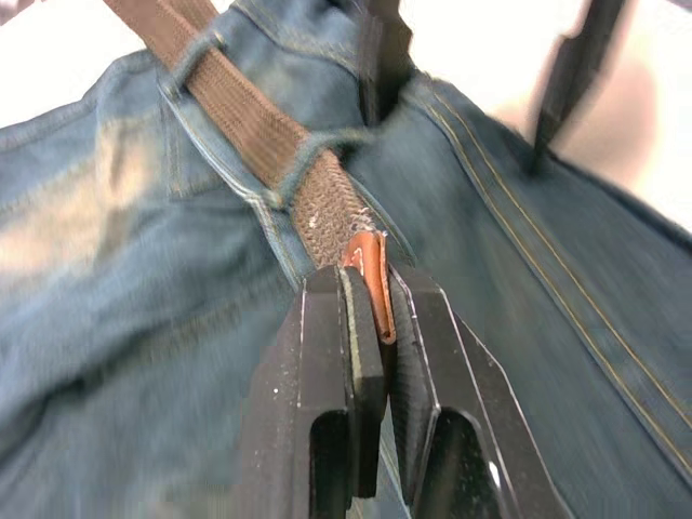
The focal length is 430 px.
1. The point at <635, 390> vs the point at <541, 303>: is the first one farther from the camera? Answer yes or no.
No
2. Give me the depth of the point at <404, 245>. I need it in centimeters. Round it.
16 centimeters
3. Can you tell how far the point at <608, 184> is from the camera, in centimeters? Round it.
17 centimeters
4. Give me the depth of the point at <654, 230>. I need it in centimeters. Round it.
15 centimeters
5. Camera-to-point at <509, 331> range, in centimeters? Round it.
15 centimeters
